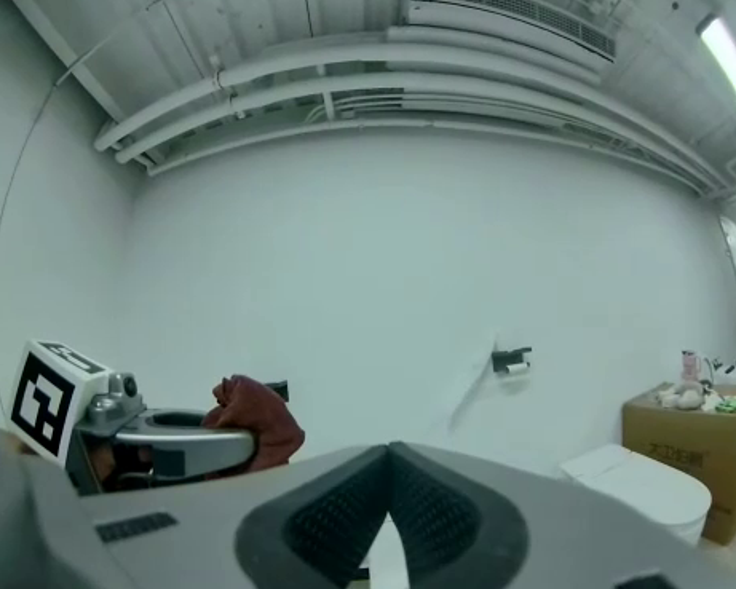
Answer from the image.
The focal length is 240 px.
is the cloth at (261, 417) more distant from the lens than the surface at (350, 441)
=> no
